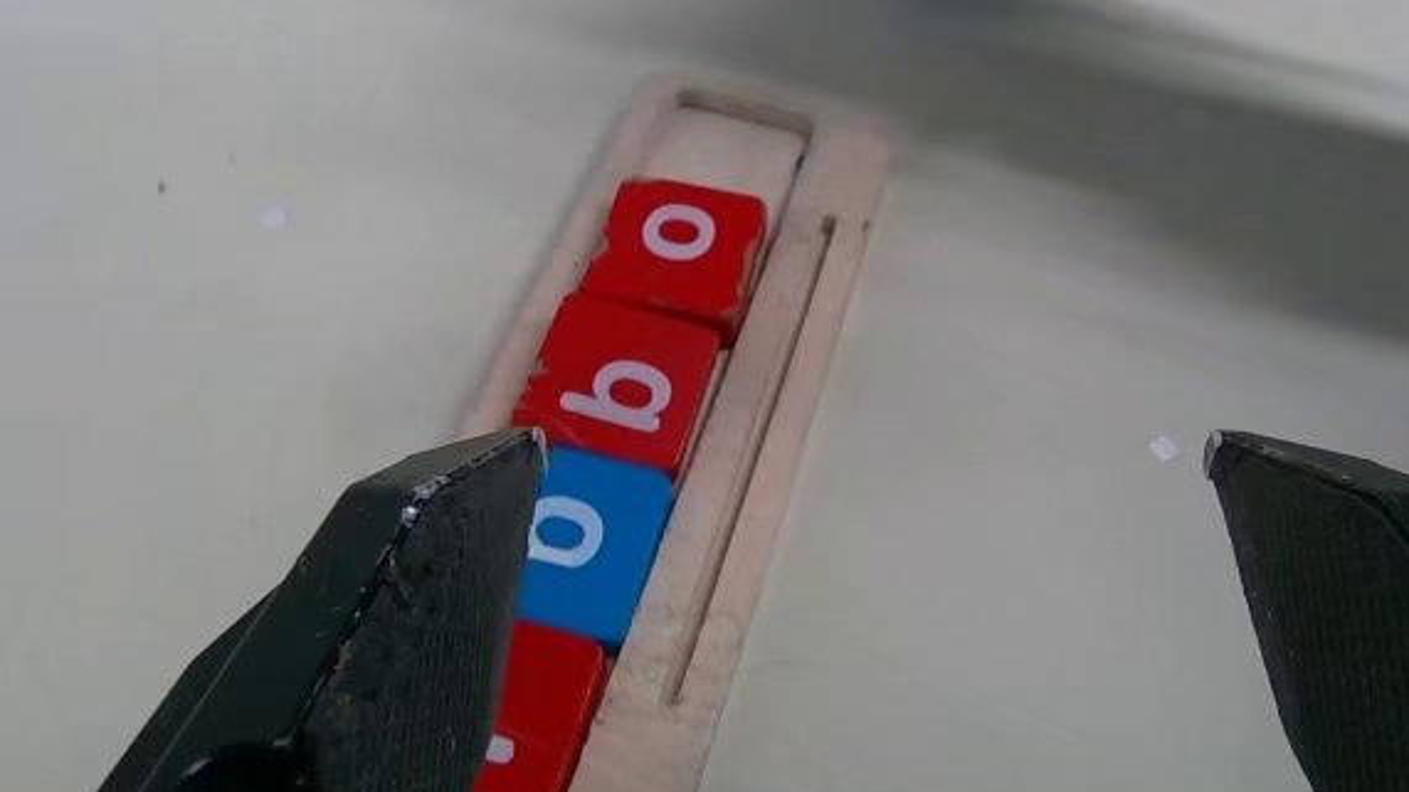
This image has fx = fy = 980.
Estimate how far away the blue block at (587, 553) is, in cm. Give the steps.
Physical span: about 2.9 cm
Endpoints: (566, 627), (616, 459)
Span in the image = sqrt((616 - 566)^2 + (627 - 459)^2) = 175 px
Depth = focal length * physical span / span in the image = 980 * 2.9 / 175 = 16.2 cm
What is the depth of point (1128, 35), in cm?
23.6
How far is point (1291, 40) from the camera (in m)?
0.24
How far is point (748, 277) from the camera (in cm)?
18.7
